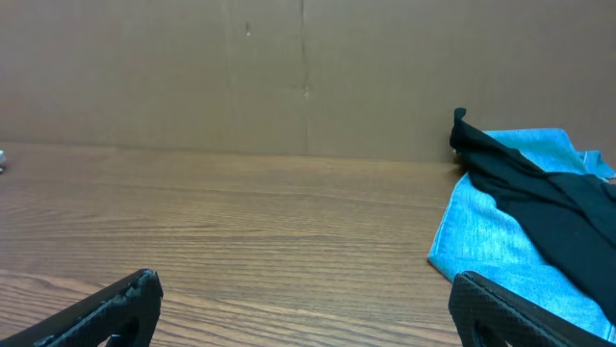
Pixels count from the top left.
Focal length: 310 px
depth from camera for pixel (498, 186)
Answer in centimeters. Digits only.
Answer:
44.9
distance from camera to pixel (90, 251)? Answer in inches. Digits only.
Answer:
15.3
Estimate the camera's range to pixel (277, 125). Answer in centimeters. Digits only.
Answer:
62.1
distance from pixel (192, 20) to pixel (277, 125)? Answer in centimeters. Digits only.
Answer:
24.1
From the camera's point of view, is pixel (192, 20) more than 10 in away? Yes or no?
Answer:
Yes.
